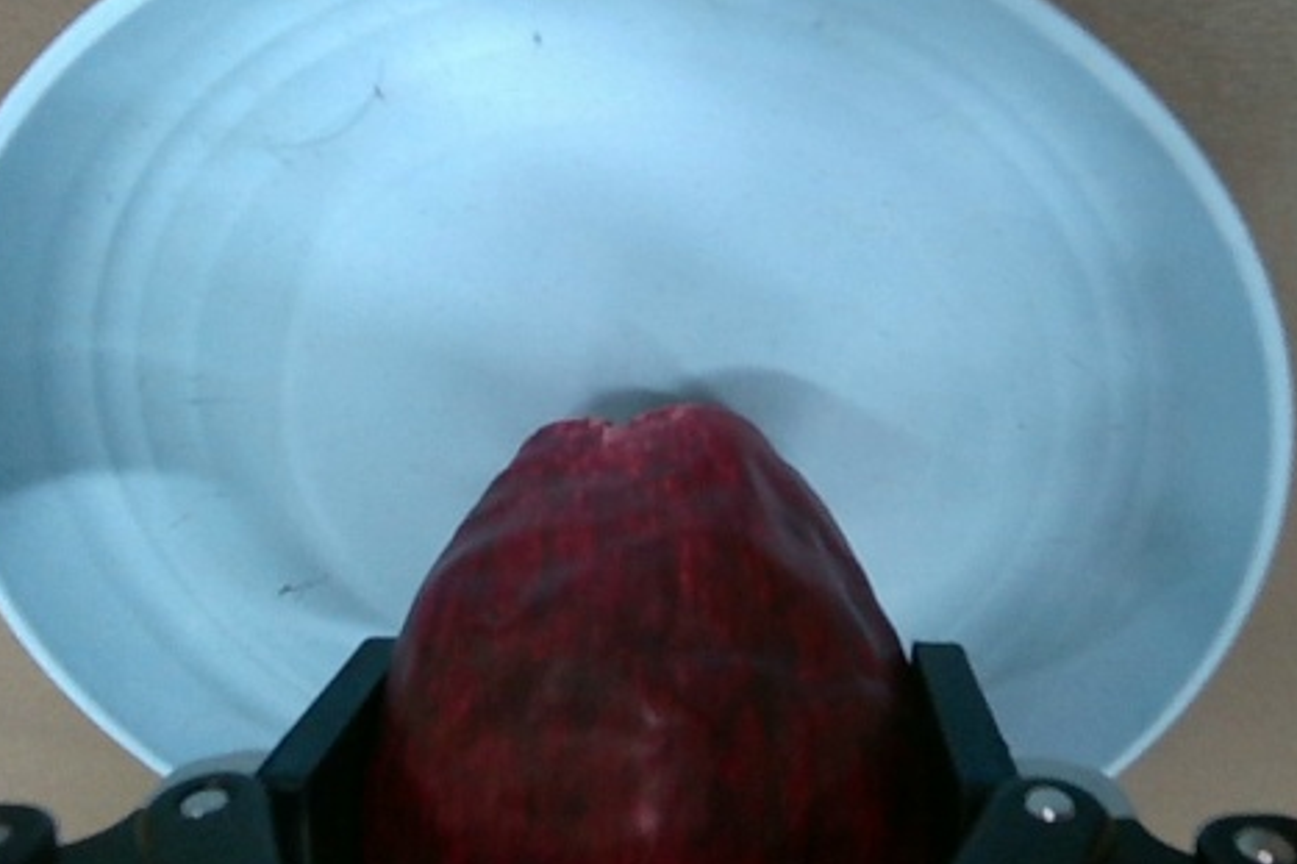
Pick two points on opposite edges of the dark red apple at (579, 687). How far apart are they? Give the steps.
Physical size: about 6.4 cm
Opposite edges: (390, 687), (909, 687)
Apparent size = 909 - 390 = 519 px
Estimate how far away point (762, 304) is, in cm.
16.9
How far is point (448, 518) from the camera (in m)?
0.19
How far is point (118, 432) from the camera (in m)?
0.17
